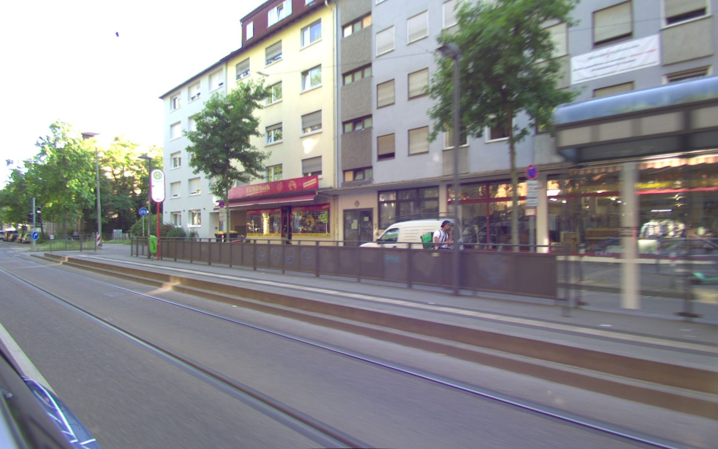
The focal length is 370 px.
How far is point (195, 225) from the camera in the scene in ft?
119

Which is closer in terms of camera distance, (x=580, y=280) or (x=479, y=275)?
(x=580, y=280)

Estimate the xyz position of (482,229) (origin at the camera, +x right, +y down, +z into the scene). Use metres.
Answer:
(6.13, 0.27, 17.76)

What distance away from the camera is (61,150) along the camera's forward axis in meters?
43.3

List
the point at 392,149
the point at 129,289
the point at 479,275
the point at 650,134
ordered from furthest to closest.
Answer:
the point at 392,149, the point at 129,289, the point at 479,275, the point at 650,134

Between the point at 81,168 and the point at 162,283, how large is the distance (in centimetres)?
4297

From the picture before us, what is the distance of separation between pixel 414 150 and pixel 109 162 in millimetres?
52348

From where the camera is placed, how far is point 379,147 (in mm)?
20083

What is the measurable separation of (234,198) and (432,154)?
1629 centimetres

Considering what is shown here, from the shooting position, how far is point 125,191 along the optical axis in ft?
190

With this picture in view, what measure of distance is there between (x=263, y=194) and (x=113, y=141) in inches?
1982

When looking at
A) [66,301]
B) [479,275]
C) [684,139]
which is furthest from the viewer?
[66,301]

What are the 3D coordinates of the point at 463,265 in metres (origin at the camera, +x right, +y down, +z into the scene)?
(2.07, 0.78, 7.03)

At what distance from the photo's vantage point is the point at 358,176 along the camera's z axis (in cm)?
2120

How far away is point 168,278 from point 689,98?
1091cm

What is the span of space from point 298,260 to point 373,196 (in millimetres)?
10648

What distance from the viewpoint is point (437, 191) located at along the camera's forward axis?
59.0ft

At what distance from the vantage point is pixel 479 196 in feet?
53.7

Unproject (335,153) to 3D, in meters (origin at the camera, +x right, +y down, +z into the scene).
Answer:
(-1.08, -4.05, 22.21)

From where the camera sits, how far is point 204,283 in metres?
8.60

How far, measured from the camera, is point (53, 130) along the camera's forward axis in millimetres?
41035

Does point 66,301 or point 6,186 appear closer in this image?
point 66,301

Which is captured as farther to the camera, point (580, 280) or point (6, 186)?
point (6, 186)
